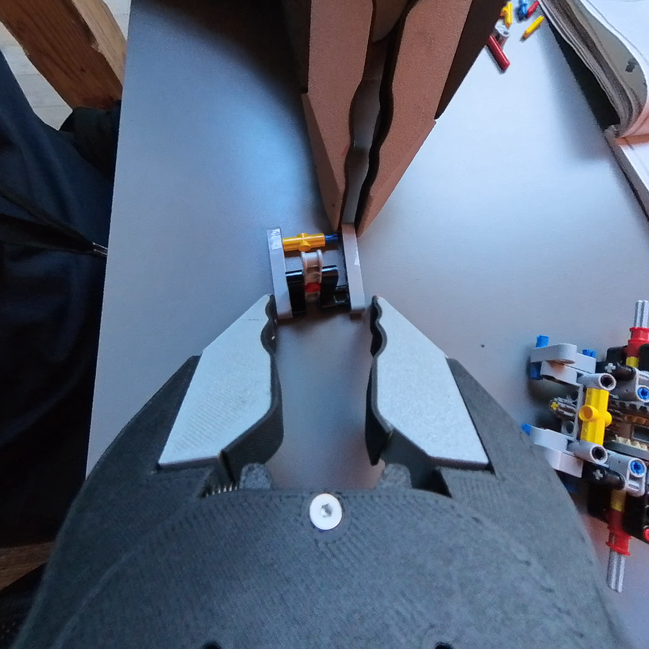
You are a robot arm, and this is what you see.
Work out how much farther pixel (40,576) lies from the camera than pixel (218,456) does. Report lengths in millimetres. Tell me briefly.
Estimated 84 millimeters.
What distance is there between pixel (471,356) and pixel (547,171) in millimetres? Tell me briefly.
Looks like 141 millimeters.
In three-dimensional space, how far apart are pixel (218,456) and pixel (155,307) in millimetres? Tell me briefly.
Approximately 119 millimeters.
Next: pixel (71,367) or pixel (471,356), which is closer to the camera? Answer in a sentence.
I'd say pixel (471,356).
